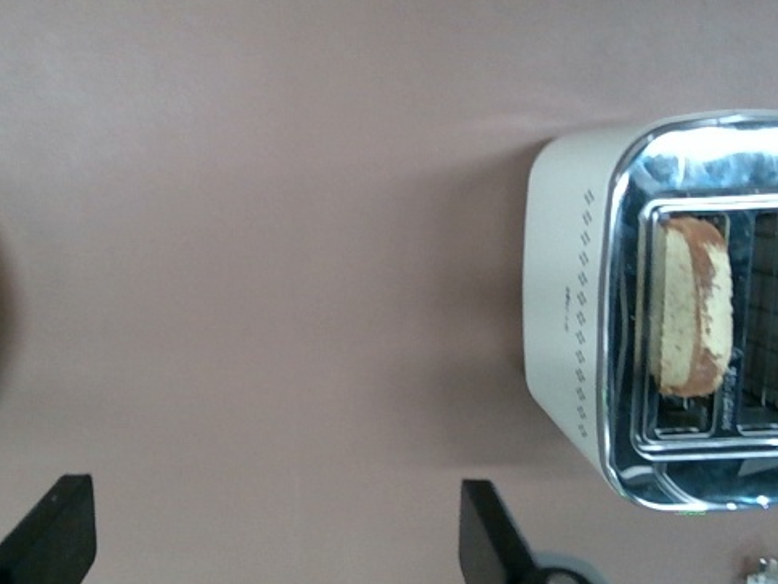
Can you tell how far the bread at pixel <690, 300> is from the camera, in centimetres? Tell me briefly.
Along the camera's viewing axis, the bread at pixel <690, 300> is 35.0 cm out.
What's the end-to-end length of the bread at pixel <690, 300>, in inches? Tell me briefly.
Physically, the bread at pixel <690, 300> is about 4.2 in in length.
